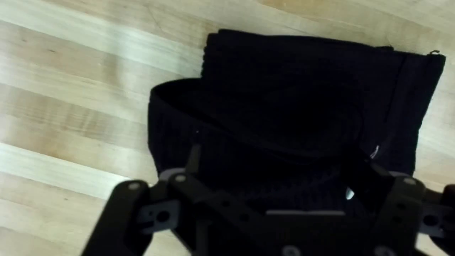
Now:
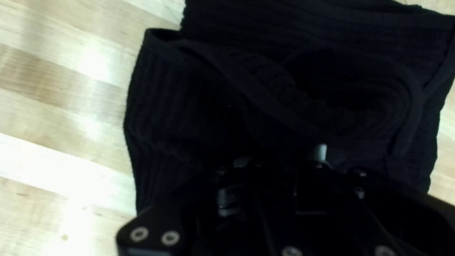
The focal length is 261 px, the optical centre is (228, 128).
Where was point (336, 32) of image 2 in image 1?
[324, 79]
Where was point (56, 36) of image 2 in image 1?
[121, 100]
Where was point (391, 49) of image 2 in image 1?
[369, 90]
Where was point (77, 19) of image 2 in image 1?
[134, 86]
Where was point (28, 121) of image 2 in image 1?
[107, 158]
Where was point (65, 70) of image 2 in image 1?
[128, 122]
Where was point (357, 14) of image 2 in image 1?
[340, 65]
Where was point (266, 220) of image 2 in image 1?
on the gripper
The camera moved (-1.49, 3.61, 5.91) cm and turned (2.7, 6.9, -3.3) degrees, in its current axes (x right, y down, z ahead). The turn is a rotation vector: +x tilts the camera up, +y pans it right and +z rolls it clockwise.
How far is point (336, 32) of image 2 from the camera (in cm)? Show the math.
Match in image 1: (324, 79)
Lens distortion: small
Without the rotation = (324, 79) rotated by (-2.7, -6.9, 3.3) degrees = (291, 98)
Disparity in y = 98 − 32 = 66 px
Pixels from centre = 98 − 128 = -30 px
Depth = (focal length × move down − pixels from centre × move ahead) ÷ disparity = (261 × 3.61 − (-30) × 5.91) ÷ 66 = (942.21 − (-177.3)) ÷ 66 = 1119.51 ÷ 66 = 17.0 cm
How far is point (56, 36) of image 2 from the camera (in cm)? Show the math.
Match in image 1: (121, 100)
Lens distortion: small
Without the rotation = (121, 100) rotated by (-2.7, -6.9, 3.3) degrees = (84, 104)
Disparity in y = 104 − 36 = 68 px
Pixels from centre = 104 − 128 = -24 px
Depth = (focal length × move down − pixels from centre × move ahead) ÷ disparity = (261 × 3.61 − (-24) × 5.91) ÷ 68 = (942.21 − (-141.84)) ÷ 68 = 1084.05 ÷ 68 = 15.9 cm
